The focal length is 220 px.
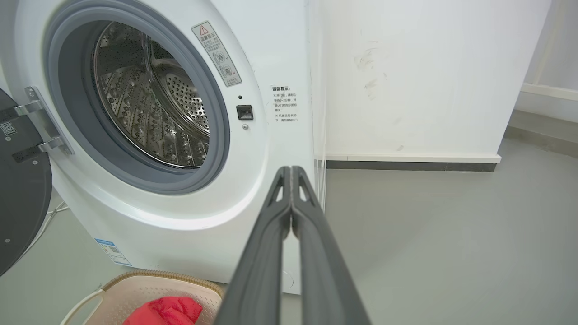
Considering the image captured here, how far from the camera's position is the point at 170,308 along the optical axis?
1.461ft

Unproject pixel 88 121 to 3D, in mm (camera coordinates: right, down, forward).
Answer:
(-403, -78, 435)

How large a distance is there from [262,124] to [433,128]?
0.809 m

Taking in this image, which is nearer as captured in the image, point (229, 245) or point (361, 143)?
point (229, 245)

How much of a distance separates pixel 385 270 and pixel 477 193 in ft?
1.678

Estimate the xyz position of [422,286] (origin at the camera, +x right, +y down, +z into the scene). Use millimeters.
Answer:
(338, 319, 545)

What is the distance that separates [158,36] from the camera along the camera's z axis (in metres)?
0.287

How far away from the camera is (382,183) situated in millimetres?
916

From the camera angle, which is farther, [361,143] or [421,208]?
[361,143]

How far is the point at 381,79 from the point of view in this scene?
812 millimetres

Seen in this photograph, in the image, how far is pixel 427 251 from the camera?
62.9cm

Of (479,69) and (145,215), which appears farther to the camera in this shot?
(479,69)

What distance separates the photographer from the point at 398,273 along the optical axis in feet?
1.918

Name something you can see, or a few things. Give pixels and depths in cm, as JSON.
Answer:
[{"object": "white wall", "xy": [420, 77], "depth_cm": 78.0}]

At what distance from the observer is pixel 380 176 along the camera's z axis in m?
0.954

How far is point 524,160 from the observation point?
922 mm

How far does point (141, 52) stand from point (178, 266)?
2.089 feet

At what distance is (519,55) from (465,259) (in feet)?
2.233
